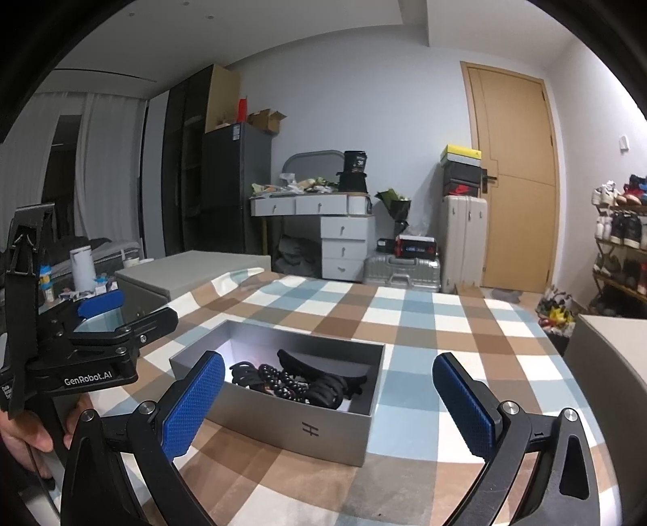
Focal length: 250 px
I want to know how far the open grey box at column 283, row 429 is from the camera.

16.3 cm

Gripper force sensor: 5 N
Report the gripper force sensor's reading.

The gripper force sensor reads 5 N.

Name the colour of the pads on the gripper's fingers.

Blue

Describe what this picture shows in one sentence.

Robot grippers with blue pads are held over a checked tablecloth where an open grey box holds black items, in a room with a desk, suitcases, a door and a shoe rack.

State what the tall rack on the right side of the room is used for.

Storing shoes

